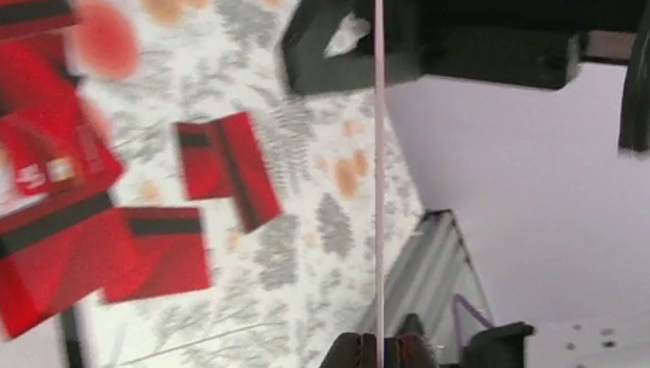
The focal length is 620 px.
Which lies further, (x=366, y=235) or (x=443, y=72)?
(x=366, y=235)

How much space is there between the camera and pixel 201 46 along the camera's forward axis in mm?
453

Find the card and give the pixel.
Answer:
(378, 146)

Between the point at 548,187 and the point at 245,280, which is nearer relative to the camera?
the point at 245,280

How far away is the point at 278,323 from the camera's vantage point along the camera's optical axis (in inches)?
18.30

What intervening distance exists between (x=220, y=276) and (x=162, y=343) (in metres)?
0.065

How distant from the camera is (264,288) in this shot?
1.503 feet

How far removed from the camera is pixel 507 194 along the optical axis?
77.6 centimetres

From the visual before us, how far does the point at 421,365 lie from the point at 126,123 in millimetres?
334

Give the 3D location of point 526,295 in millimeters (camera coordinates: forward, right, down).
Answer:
(829, 275, 151)

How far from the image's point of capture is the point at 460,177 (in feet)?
2.592

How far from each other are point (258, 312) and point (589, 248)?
1.634ft

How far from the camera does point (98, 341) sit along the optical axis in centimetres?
33.3

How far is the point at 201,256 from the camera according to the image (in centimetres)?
40.9

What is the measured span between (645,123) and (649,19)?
0.021 meters

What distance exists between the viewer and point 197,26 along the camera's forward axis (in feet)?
1.488

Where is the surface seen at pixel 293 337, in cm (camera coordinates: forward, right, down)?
(47.7, -2.3, 11.6)

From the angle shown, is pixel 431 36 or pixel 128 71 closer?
pixel 431 36
